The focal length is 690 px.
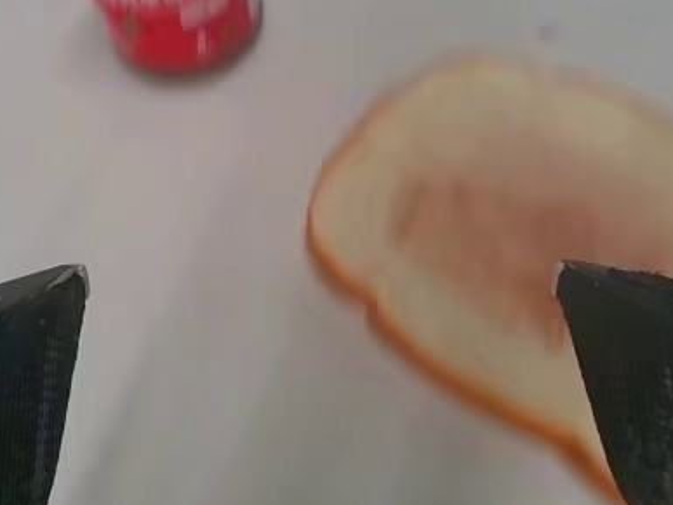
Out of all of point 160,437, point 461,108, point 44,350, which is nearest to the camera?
point 44,350

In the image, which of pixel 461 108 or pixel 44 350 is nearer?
pixel 44 350

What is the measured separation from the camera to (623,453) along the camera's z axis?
0.295 feet

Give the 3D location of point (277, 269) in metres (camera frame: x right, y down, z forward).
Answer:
(-0.019, 0.005, 0.213)

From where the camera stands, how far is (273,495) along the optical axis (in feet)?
0.596

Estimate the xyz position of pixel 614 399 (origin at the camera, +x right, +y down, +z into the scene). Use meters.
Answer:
(0.035, 0.019, 0.092)

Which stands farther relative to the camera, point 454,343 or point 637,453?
point 454,343

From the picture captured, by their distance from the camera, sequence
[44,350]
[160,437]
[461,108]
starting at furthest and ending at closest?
[461,108] > [160,437] > [44,350]

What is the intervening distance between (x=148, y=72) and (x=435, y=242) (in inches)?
5.11

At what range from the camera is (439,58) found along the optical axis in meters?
0.250

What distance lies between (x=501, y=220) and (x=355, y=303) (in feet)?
0.161

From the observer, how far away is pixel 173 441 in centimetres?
18.8

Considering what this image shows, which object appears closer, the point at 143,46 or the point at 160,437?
the point at 160,437

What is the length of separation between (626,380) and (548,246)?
0.384ft

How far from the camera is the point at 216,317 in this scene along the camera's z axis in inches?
8.11

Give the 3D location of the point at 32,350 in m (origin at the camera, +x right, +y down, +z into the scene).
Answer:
(-0.036, 0.012, 0.079)

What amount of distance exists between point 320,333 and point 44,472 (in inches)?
4.90

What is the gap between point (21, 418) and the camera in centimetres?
7.5

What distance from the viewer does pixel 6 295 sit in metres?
0.081

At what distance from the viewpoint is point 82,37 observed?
26.5 centimetres

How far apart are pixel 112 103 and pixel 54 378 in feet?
0.602

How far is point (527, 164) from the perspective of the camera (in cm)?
21.7

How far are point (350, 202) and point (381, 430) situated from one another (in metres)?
0.066
